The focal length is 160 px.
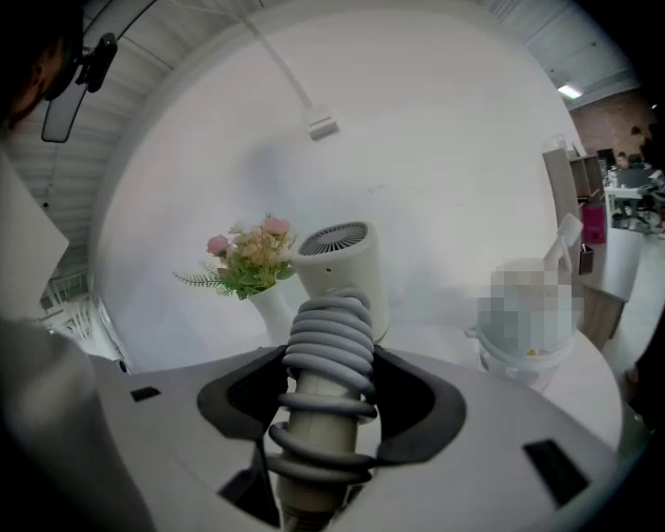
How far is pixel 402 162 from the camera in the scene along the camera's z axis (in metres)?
0.403

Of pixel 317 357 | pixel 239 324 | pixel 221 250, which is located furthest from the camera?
pixel 239 324

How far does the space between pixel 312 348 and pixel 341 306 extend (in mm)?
31

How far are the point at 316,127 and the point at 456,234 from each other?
533 millimetres

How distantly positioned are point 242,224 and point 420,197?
0.573 meters

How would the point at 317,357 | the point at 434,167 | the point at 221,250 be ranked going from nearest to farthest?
the point at 317,357, the point at 221,250, the point at 434,167

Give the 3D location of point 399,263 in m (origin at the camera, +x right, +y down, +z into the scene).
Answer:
(0.205, -0.008, 0.463)

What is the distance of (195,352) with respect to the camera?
657 mm

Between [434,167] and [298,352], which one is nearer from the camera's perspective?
[298,352]

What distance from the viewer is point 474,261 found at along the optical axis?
0.437 meters

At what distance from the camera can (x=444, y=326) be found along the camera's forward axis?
0.842ft

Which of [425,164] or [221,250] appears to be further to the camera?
[425,164]

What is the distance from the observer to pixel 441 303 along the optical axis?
0.325 m

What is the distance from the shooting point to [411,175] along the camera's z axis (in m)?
0.408

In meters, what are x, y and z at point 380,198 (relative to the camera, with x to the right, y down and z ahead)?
(0.140, -0.197, 0.431)

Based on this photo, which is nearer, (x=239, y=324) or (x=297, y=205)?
(x=297, y=205)

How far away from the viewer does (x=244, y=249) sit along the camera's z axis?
0.217 metres

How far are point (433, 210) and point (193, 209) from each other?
853 mm

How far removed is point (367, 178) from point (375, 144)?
11.3cm

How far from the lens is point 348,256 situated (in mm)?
103

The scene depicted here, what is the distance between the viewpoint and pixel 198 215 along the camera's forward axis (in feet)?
1.602

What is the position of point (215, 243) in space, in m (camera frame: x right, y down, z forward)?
(-0.187, -0.037, 0.220)

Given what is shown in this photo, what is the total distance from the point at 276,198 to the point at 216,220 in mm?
249
